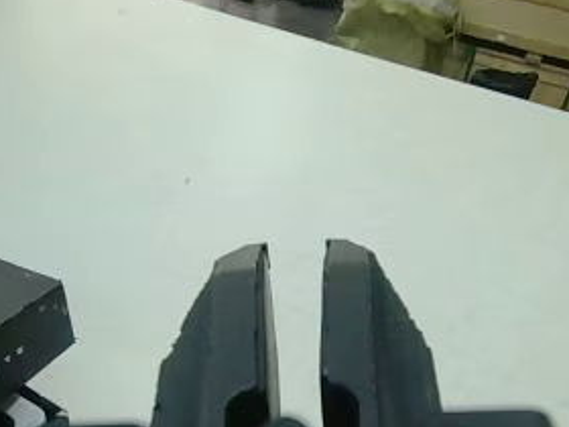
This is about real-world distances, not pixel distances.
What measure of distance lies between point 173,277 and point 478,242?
0.178m

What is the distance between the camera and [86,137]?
1.369 feet

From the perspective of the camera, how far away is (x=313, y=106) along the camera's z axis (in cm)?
53.0

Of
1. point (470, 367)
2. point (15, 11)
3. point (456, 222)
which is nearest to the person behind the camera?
point (470, 367)

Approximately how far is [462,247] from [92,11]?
0.562m

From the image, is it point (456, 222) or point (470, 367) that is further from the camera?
point (456, 222)

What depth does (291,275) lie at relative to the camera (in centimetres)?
30.0

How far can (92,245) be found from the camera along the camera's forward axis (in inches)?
11.96

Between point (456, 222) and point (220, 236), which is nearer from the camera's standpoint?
point (220, 236)

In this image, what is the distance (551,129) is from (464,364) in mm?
366

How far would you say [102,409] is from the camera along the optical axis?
8.35 inches

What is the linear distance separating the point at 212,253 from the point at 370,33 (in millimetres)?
2411

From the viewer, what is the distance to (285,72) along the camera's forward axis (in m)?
0.611

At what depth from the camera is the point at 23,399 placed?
187mm

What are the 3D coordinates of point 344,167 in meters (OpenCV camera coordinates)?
(0.042, -0.031, 0.423)

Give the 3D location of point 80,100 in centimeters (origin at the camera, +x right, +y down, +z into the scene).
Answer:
(-15.5, -8.5, 47.7)

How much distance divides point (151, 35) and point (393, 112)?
0.286 meters

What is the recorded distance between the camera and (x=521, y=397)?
23.9 cm

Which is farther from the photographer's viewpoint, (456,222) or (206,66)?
(206,66)

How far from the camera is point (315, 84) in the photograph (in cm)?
58.6

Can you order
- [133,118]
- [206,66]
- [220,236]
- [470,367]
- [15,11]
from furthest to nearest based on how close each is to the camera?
[15,11], [206,66], [133,118], [220,236], [470,367]

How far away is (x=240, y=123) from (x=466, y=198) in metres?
0.180

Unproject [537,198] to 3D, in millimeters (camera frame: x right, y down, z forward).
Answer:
(174, -10, 414)
